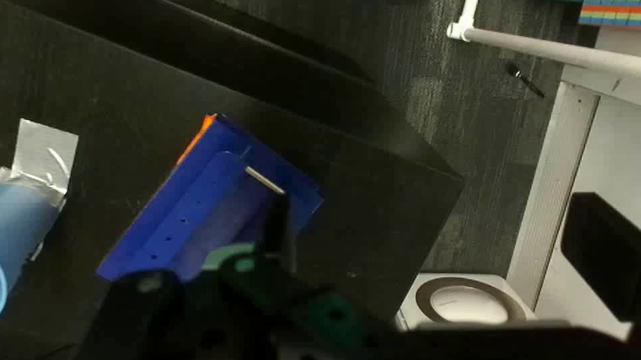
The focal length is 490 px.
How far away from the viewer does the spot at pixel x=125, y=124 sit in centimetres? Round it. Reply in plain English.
Roughly 44 cm from the viewpoint.
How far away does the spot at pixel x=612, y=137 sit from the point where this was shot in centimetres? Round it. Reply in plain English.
The depth is 120 cm.
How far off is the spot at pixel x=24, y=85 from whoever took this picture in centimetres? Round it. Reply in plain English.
I'd estimate 42 cm.
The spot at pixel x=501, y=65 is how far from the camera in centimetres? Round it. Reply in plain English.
Looks like 132 cm.
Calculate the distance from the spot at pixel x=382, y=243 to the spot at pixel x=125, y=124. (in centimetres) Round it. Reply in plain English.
Somewhere around 26 cm.
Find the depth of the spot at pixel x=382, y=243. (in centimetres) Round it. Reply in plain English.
I'd estimate 48 cm.
